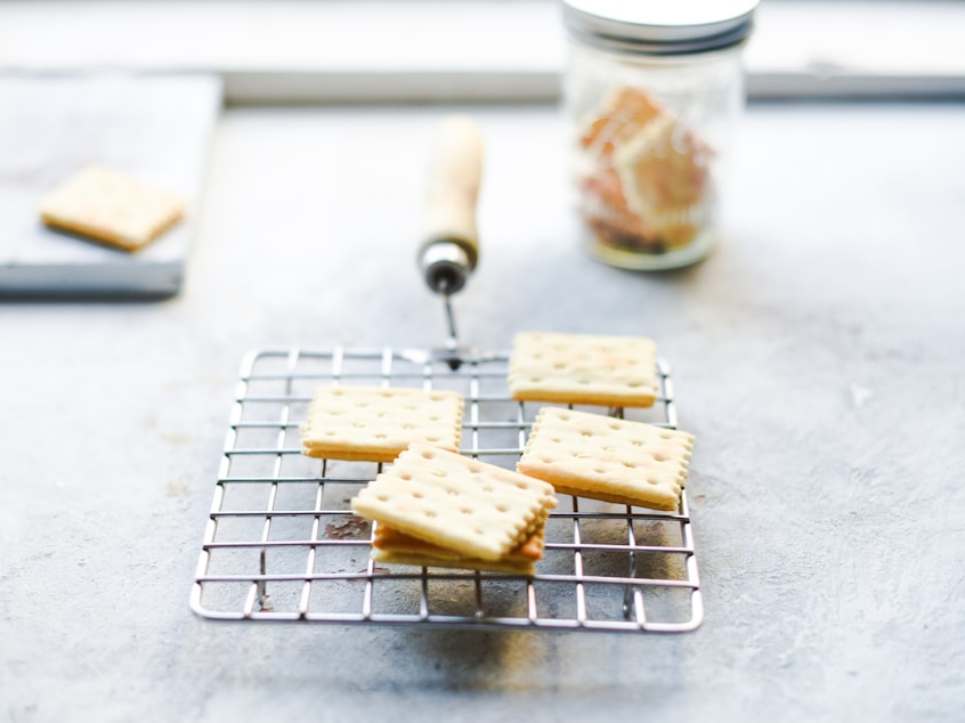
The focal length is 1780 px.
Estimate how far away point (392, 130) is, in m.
0.927
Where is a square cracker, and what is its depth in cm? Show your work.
Location: (456, 502)
Edge pixels: (361, 490), (545, 514)
Apparent size = √((545 - 361)² + (514 - 490)²) = 186 px
Real size ≈ 6.5 cm
Depth = focal length · real size / apparent size = 1780 · 6.5 / 186 = 62.2 cm
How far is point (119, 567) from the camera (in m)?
0.662
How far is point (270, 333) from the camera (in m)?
0.782
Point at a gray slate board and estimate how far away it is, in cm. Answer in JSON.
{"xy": [19, 164], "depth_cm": 85.6}
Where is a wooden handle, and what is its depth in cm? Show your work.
Location: (454, 187)
Edge pixels: (459, 114), (469, 268)
Apparent size = √((469 - 459)² + (268 - 114)²) = 154 px
Real size ≈ 6.4 cm
Depth = focal length · real size / apparent size = 1780 · 6.4 / 154 = 74.0 cm
